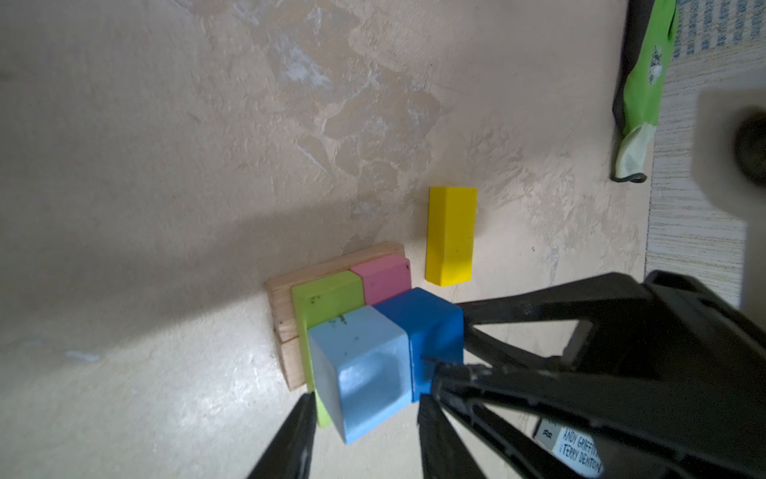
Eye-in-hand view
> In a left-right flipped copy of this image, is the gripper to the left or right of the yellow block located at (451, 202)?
Right
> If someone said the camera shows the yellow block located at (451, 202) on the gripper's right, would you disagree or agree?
Agree
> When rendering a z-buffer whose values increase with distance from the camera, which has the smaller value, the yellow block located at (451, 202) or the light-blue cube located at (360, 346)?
The light-blue cube
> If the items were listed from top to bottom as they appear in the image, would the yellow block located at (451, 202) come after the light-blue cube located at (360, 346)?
No
